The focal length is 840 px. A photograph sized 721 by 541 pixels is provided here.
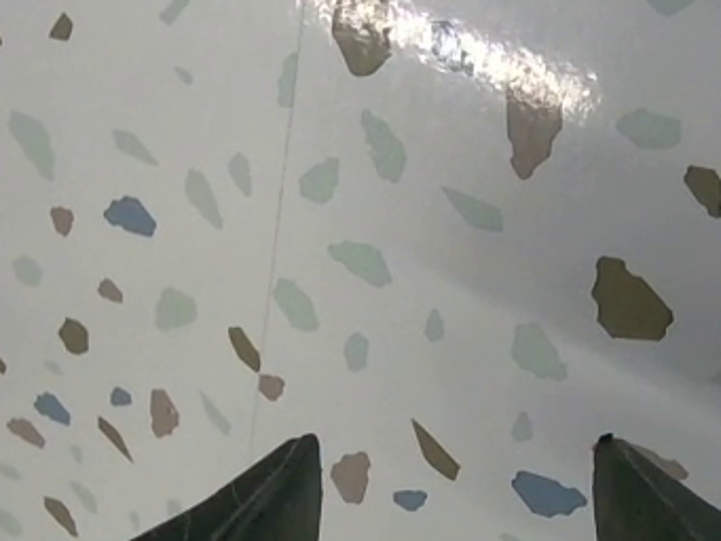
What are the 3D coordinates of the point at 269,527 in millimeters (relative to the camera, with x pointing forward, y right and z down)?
(107, -12, 33)

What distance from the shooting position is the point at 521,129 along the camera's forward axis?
162mm

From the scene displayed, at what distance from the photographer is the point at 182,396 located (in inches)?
10.16

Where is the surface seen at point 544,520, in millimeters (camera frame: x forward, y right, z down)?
(196, 45, 61)

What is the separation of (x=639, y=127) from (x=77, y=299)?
18.6 centimetres

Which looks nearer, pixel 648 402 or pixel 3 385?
pixel 648 402

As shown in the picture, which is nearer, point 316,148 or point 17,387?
point 316,148

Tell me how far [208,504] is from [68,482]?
0.235 meters

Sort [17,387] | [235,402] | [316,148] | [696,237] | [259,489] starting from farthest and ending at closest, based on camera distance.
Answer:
[17,387], [235,402], [316,148], [696,237], [259,489]

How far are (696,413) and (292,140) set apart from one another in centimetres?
10.7

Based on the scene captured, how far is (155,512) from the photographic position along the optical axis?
0.295 metres

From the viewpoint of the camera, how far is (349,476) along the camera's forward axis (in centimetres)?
23.0

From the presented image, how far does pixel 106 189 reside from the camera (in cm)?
24.0

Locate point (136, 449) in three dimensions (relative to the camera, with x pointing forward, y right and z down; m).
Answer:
(0.285, -0.075, 0.060)

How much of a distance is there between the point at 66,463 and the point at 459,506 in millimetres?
171

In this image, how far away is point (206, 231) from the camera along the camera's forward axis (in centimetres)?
22.4

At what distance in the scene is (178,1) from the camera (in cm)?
20.0

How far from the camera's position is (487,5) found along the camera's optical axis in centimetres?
15.7

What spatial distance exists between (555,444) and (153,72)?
0.430 feet

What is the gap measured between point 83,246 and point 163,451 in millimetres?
71

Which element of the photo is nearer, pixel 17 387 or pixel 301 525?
pixel 301 525

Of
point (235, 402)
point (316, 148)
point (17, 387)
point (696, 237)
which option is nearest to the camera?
point (696, 237)

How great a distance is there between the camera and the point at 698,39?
13.8 centimetres
